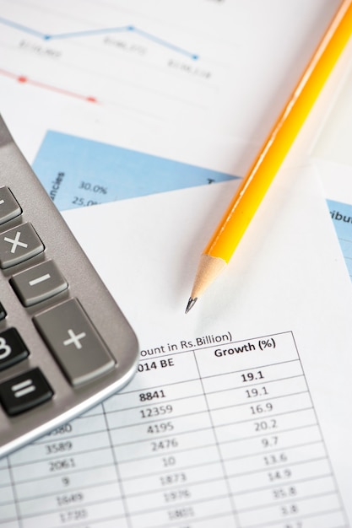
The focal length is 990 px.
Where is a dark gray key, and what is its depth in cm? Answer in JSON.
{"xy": [74, 342], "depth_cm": 24.1}
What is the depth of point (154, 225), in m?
0.283
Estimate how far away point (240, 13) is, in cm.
32.8
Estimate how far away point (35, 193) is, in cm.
26.4
